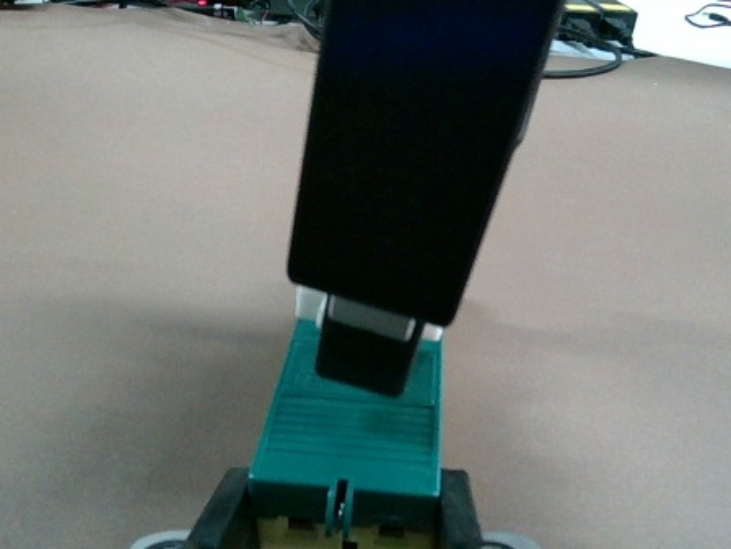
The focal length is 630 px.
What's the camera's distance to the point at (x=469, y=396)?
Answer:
20.3 cm
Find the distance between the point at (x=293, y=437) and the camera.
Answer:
14.9 cm
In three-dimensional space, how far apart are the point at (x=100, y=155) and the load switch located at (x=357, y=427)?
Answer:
26.1 cm
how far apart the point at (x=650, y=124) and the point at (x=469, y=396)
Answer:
31.4 cm
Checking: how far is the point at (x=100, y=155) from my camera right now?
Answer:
34.8 cm
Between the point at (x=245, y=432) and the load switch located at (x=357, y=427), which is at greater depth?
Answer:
the point at (x=245, y=432)
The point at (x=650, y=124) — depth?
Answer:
43.0 cm
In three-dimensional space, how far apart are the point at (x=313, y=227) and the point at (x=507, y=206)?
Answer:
21.4 cm
